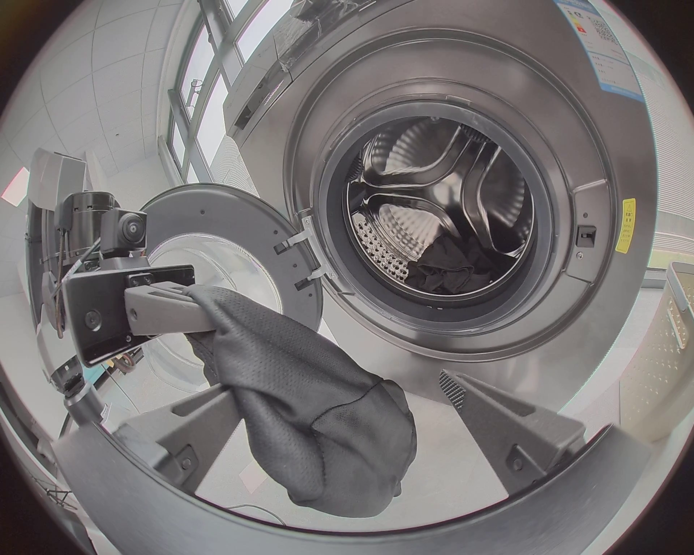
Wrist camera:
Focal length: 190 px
the drum near (434, 202) distance from the surface at (356, 175) (inches) = 9.9
depth at the surface at (491, 379) (inches) = 10.3
lens-to-surface at (177, 228) distance (inches) = 9.6
the surface at (294, 212) range from camera (inches) = 13.0
range to the drum near (434, 202) (inches) = 17.0
sensor-to-surface at (222, 210) distance (inches) = 10.3
lens-to-surface at (315, 151) distance (inches) = 9.1
Distance (the surface at (222, 210), the surface at (294, 212)) (inches) = 5.0
